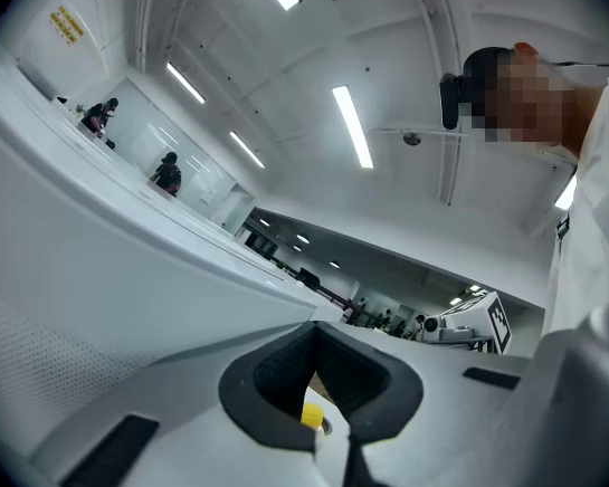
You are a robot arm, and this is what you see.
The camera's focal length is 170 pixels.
Prompt: closest to cam between the point at (465, 247) and the point at (436, 289)? Answer in a sentence.
Response: The point at (465, 247) is closer to the camera.

Prompt: I'm trying to tell which is farther from the camera, the point at (411, 200) or the point at (327, 273). Answer in a sentence.
Response: The point at (327, 273) is farther.

Prompt: I want to know how far the point at (218, 156) is from the camera. Roughly is fine. Tell me briefly.
Response: 14 ft from the camera.

Prompt: So how far away from us is the point at (450, 251) in this picture? Roughly is fine. Tell me briefly.
Response: Roughly 8 ft.

Prompt: the depth at the point at (429, 166)? Roughly is fine. Tell me briefly.
Response: Close to 8 ft.

Prompt: What's the straight distance from the point at (429, 166) over to the point at (327, 273)? Roughly is fine. Tell me briefly.
Response: 12 ft or so.

